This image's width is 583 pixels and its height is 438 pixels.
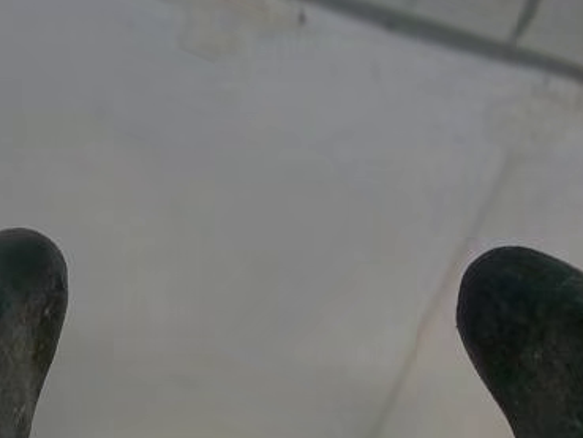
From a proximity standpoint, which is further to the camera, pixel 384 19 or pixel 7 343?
pixel 384 19

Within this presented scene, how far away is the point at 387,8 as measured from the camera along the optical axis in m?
0.376

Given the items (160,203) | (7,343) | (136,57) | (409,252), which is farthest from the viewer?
(409,252)

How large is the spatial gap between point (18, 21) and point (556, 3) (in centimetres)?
31.1

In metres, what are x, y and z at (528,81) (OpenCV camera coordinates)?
(0.147, -0.086, 0.420)

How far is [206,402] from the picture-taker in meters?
0.487

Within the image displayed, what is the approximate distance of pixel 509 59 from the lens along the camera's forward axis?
40.9 cm

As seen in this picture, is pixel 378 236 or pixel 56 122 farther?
pixel 378 236

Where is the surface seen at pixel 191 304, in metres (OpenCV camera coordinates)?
(-0.069, 0.059, 0.443)

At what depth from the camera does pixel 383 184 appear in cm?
43.2

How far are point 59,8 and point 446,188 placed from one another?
0.885ft

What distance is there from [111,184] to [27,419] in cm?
31.8

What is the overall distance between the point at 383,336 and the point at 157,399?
0.175m

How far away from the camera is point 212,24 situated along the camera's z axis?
35.8cm

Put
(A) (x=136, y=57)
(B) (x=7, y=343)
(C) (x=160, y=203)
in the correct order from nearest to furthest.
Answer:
(B) (x=7, y=343)
(A) (x=136, y=57)
(C) (x=160, y=203)

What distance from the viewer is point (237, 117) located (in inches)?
15.29

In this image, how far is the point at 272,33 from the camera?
0.368 m

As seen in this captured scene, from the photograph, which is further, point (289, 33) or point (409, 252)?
point (409, 252)

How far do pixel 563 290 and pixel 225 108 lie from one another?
12.40 inches

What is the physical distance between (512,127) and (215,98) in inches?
7.69

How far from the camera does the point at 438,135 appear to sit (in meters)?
0.423

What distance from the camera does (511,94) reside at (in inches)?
16.60

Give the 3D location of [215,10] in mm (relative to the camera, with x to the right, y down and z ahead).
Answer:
(-42, -116, 355)
